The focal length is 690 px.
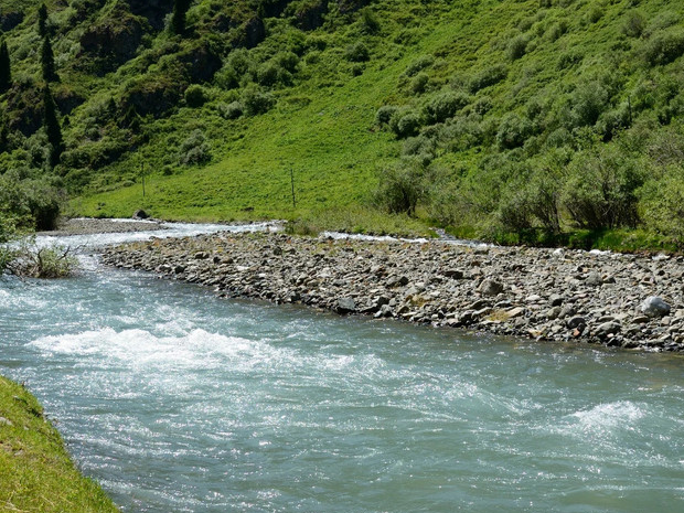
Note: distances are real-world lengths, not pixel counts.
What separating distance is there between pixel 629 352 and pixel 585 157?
25.4 meters

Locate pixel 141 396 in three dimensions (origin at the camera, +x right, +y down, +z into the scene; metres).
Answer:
(-4.51, 3.16, 15.78)

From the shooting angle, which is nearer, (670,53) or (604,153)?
(604,153)

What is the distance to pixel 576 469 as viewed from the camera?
11.3m

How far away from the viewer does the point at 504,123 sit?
243ft

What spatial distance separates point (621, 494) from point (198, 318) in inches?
747

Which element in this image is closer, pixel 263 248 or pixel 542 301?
pixel 542 301

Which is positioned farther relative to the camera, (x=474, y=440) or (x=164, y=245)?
(x=164, y=245)

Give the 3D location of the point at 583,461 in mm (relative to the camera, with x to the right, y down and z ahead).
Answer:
(4069, 3453, 11625)

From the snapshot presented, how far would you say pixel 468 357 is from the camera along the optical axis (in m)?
19.5

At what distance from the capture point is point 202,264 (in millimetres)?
40698

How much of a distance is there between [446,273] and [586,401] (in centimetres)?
1582

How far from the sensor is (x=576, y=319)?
22.0m

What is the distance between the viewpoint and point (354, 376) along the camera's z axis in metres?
17.6

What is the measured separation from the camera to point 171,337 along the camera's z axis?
2248 cm

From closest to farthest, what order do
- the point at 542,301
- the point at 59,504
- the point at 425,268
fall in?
the point at 59,504
the point at 542,301
the point at 425,268

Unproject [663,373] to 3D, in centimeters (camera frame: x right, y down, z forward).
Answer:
(806, 292, 1716)

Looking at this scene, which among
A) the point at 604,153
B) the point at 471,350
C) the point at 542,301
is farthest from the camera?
the point at 604,153

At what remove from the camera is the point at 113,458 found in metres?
11.9

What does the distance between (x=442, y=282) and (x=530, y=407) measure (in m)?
14.5

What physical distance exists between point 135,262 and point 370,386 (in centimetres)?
3226

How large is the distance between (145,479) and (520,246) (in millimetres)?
33518

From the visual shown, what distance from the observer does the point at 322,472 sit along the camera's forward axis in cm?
1141
